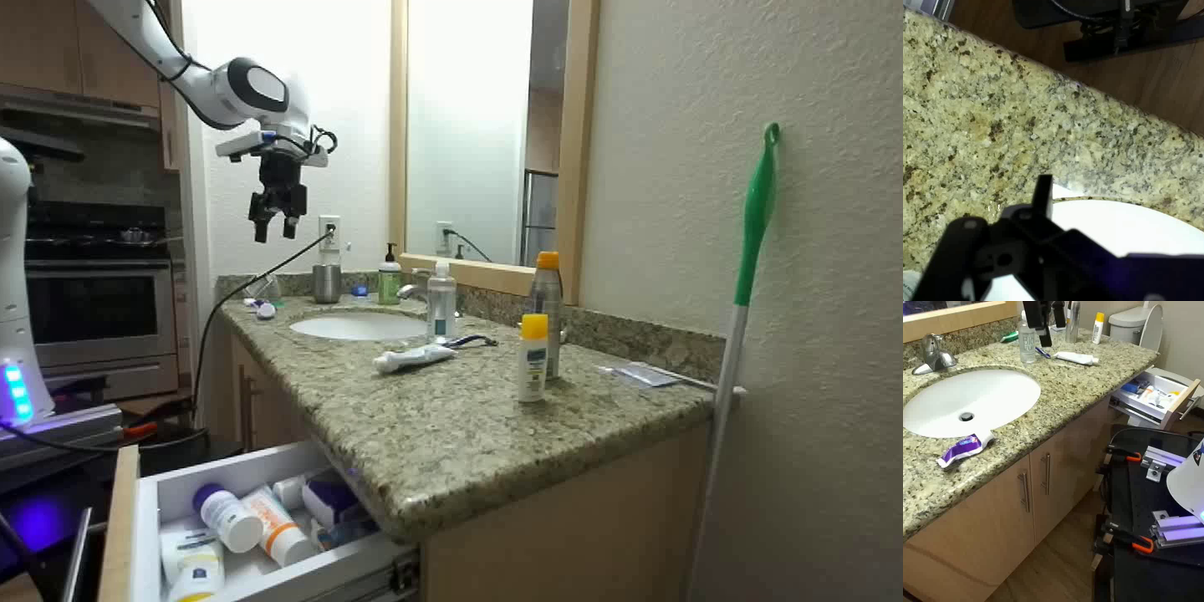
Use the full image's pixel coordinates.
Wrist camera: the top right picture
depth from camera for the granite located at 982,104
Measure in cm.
37.2 cm.

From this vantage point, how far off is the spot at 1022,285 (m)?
0.113 m.

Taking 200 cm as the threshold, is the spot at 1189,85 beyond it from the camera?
No.

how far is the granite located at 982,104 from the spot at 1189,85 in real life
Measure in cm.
98.9 cm.

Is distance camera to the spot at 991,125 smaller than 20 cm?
No.

